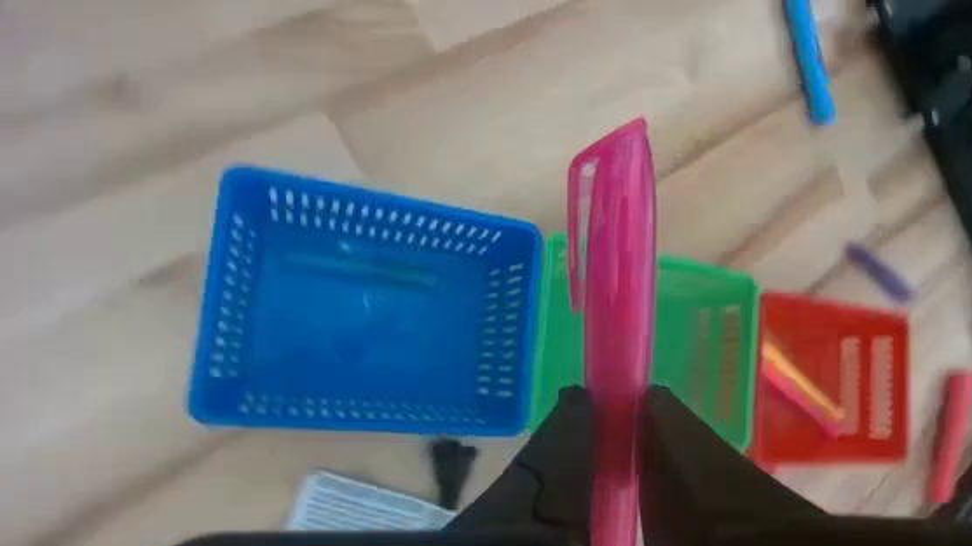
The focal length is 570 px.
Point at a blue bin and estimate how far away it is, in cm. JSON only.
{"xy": [367, 334], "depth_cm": 32.0}
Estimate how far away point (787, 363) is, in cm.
43.4
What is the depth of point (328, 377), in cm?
31.0
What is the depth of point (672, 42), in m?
0.43
